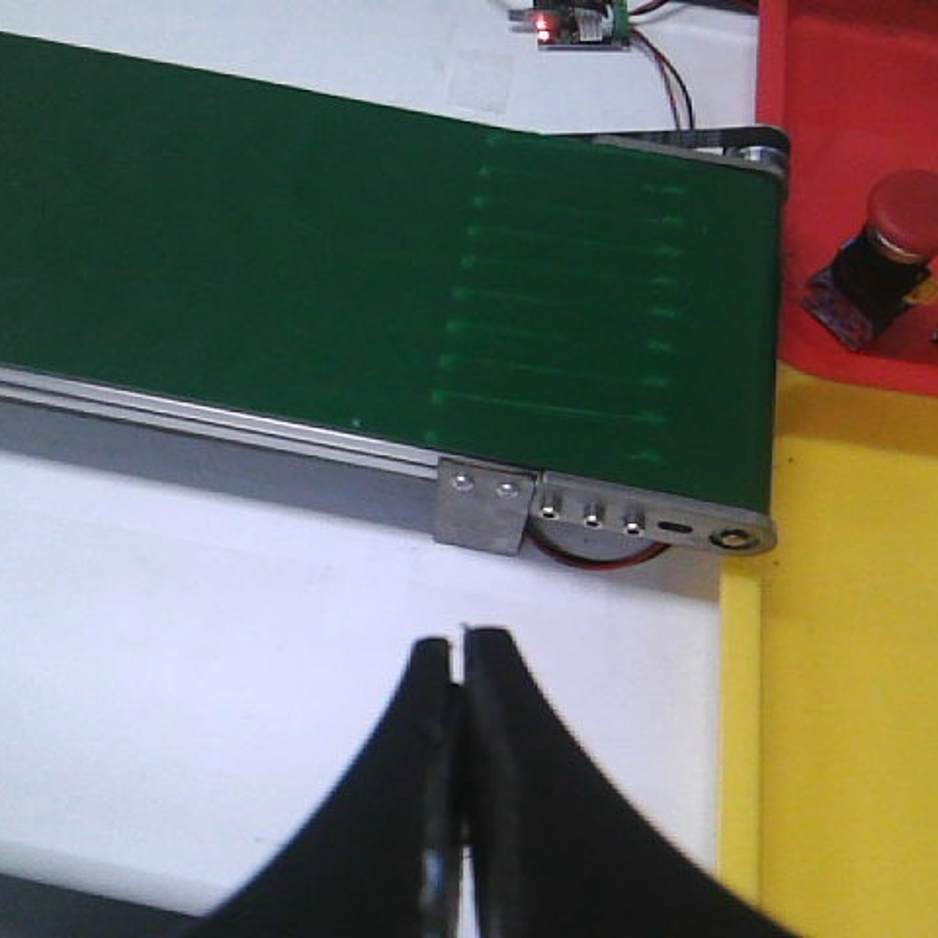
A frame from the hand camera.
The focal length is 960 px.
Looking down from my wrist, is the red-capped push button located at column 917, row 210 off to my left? no
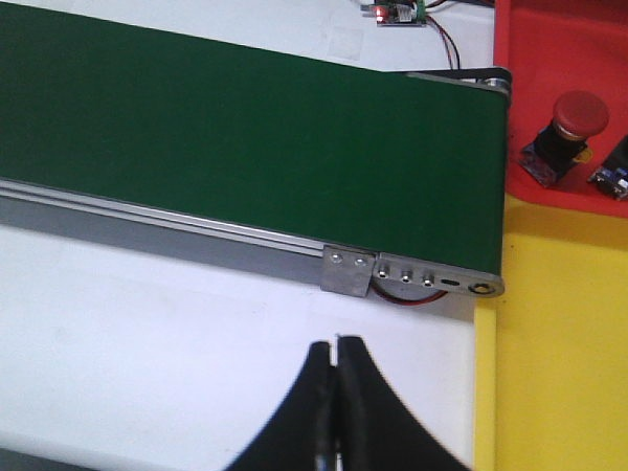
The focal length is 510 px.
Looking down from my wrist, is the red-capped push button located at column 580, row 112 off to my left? no
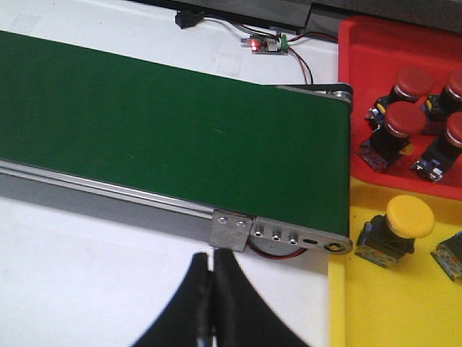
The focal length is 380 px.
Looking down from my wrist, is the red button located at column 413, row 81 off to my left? no
